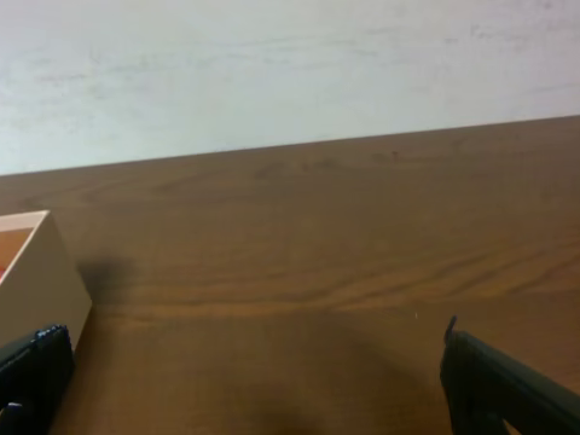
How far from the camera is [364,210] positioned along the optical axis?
445mm

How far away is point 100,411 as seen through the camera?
0.259m

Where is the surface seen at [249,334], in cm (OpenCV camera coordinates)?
(-3.3, 9.2, 30.9)

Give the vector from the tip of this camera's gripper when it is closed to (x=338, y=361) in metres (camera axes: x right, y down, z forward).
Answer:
(0.044, 0.069, 0.191)

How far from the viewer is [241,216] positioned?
1.478 feet

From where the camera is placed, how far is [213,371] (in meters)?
0.282

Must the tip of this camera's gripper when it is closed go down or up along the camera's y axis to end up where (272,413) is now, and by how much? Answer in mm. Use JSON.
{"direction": "down", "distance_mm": 94}

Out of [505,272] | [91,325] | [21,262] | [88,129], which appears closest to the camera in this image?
[21,262]

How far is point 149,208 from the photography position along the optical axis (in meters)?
0.478

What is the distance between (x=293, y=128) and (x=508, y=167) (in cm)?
28.8

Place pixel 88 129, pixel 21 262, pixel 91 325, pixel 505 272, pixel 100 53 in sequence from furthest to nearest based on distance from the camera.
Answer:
pixel 88 129, pixel 100 53, pixel 505 272, pixel 91 325, pixel 21 262

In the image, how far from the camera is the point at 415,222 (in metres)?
0.420

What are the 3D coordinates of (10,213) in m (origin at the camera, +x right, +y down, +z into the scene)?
(-0.375, -0.006, 0.488)

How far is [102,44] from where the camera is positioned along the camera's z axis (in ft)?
1.652

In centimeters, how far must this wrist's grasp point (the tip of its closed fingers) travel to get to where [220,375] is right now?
20.6

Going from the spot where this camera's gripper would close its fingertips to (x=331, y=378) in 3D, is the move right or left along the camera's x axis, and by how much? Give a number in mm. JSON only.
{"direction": "right", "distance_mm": 38}

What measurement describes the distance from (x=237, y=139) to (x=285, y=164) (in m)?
0.099

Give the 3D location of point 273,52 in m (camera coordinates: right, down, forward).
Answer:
(-0.024, -0.226, 0.536)

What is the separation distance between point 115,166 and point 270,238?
32.5 centimetres

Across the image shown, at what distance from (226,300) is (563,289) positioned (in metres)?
0.275

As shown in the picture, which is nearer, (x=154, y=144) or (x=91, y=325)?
(x=91, y=325)

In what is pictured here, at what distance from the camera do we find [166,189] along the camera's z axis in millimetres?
518

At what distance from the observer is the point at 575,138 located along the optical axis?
1.842 feet

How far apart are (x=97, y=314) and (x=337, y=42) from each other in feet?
1.475

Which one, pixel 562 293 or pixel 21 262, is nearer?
pixel 21 262

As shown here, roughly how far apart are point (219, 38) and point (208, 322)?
1.255 ft

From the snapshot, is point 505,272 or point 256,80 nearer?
point 505,272
